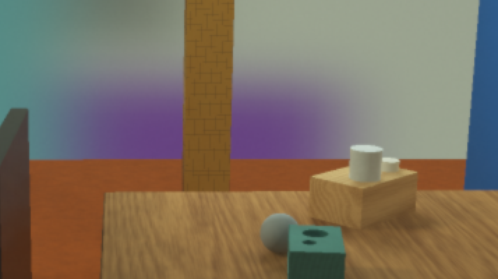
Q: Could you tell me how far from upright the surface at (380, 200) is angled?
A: About 0 degrees.
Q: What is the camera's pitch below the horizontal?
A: About 12 degrees.
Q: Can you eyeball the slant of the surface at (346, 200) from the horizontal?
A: About 90 degrees.
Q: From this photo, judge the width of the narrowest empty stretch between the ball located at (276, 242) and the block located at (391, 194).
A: About 11.1 cm.
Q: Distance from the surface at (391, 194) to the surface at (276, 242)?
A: About 21.2 cm.
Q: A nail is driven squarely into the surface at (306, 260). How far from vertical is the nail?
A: About 90 degrees.
